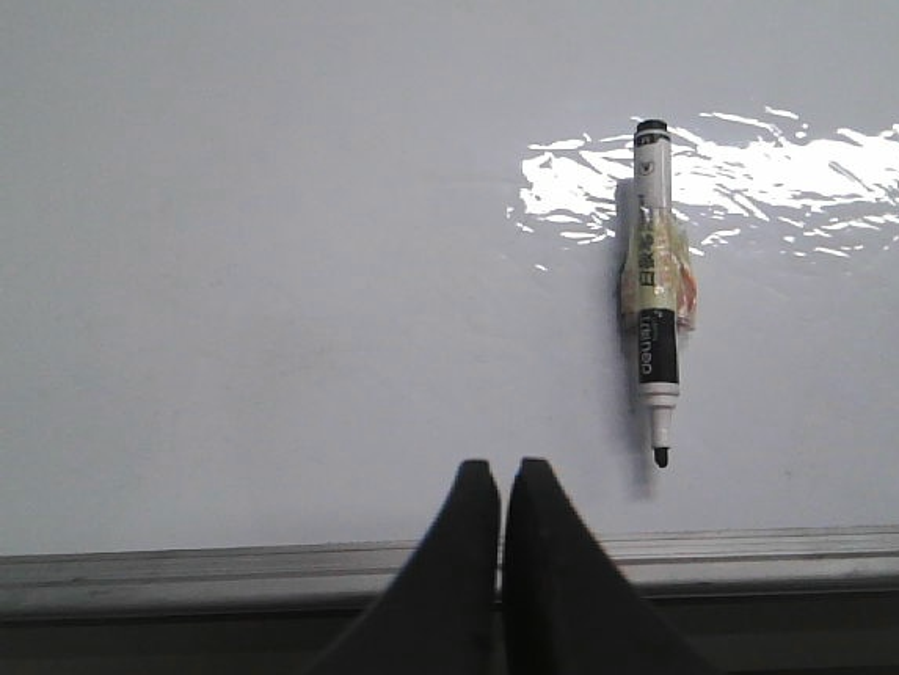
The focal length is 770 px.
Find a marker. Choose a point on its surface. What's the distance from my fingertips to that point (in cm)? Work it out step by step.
Where the fingertips would meet: at (500, 515), depth ≈ 11.6 cm
Marker: at (653, 233), depth ≈ 29.9 cm
Ahead = object depth - fingertip depth = 29.9 - 11.6 = 18.3 cm
Right of the fingertips ≈ 5.9 cm
Down from the fingertips ≈ -5.7 cm
Distance = sqrt(ahead^2 + right^2 + down^2) = sqrt(18.3^2 + 5.9^2 + (-5.7)^2) = 20.1 cm
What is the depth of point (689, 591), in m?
0.279
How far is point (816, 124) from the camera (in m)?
0.351
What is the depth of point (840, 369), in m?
0.313
